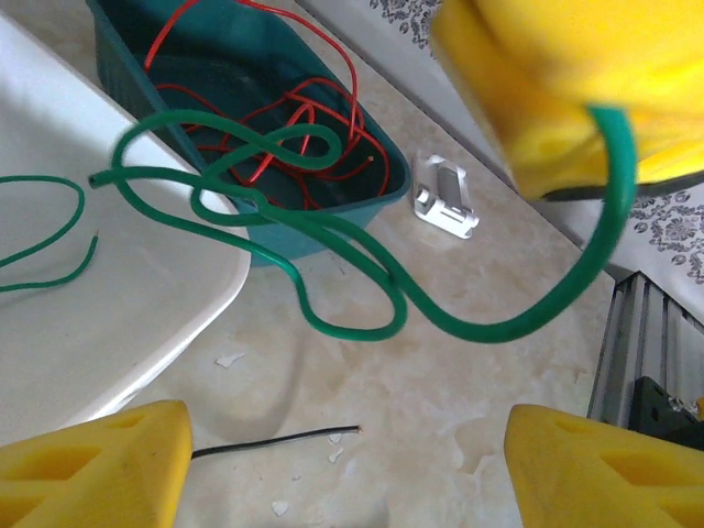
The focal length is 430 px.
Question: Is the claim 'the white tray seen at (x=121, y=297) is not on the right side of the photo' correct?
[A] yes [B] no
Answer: A

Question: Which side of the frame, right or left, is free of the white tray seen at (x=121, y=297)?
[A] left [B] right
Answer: B

